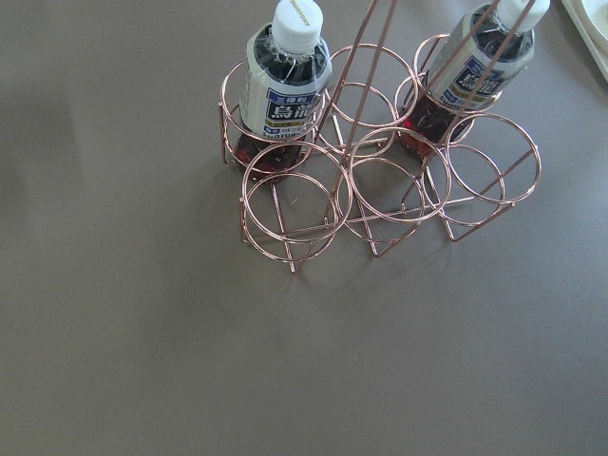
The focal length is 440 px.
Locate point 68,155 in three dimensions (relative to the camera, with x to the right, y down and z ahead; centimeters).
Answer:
(-23.8, -7.6, 44.7)

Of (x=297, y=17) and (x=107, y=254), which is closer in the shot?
(x=297, y=17)

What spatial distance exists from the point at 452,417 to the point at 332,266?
182 millimetres

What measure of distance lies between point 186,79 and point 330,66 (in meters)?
0.240

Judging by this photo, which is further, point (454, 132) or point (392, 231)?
point (392, 231)

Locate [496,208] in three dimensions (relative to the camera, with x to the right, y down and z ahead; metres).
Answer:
(0.215, -0.025, 0.496)

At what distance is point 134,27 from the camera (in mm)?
506

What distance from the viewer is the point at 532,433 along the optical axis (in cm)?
42.1

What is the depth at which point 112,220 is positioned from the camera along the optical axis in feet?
1.414

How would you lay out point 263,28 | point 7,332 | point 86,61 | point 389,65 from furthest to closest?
point 389,65 > point 86,61 > point 7,332 > point 263,28

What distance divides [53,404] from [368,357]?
0.917 ft

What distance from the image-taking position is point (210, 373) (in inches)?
15.71

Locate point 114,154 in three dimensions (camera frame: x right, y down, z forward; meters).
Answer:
(-0.195, -0.078, 0.453)

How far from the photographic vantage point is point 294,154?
1.354 ft

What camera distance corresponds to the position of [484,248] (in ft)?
1.570

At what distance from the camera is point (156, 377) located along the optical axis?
1.285 feet

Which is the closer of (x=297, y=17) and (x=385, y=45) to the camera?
(x=297, y=17)

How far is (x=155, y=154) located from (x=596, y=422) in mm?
518

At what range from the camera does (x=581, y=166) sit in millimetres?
531

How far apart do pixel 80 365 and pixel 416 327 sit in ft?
1.027

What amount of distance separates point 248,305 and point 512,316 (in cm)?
27.1

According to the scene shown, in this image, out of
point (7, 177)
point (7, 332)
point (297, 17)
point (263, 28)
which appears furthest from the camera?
point (7, 177)

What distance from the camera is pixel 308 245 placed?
453 mm
